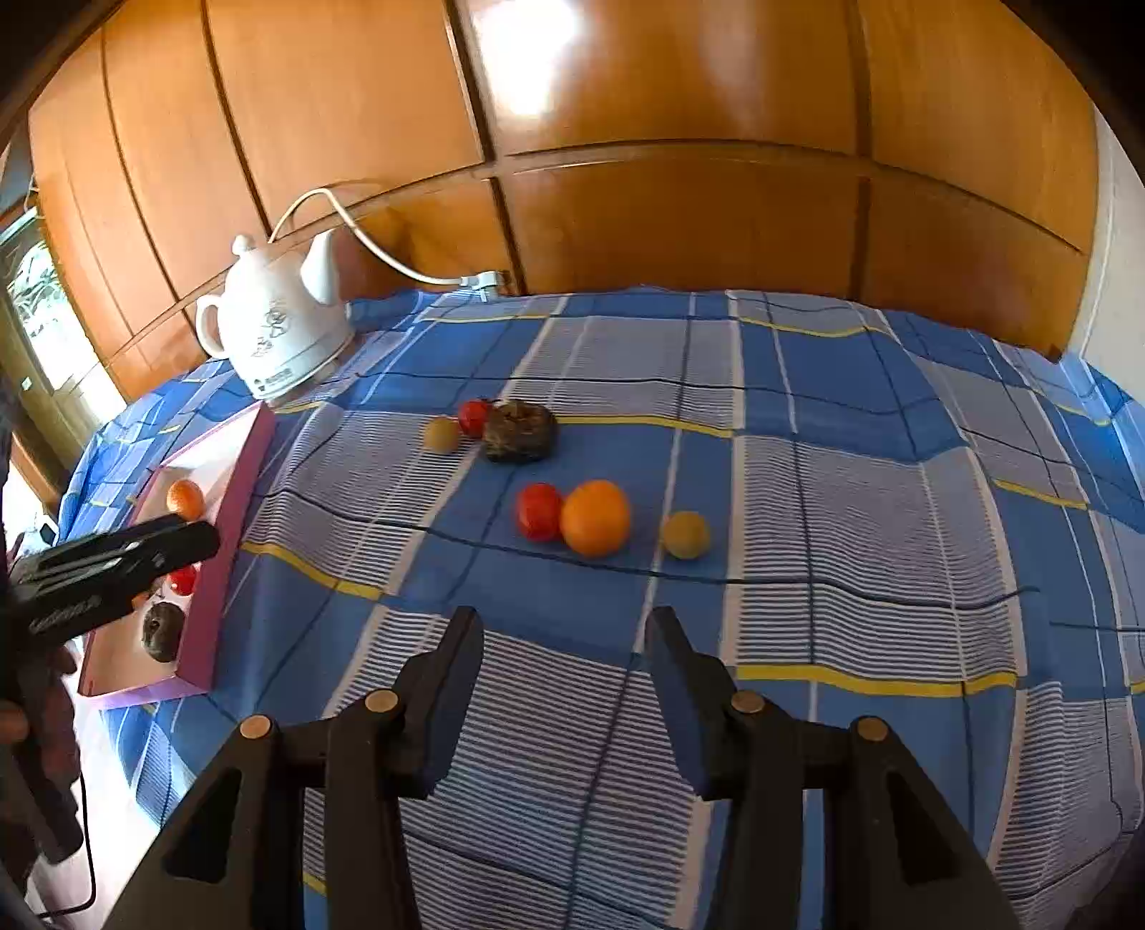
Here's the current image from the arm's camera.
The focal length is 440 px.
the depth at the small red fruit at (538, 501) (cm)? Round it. 23 cm
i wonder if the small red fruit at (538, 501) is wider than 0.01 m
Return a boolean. true
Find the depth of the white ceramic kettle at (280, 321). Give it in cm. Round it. 36 cm
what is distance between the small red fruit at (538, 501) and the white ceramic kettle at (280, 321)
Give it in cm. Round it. 36 cm
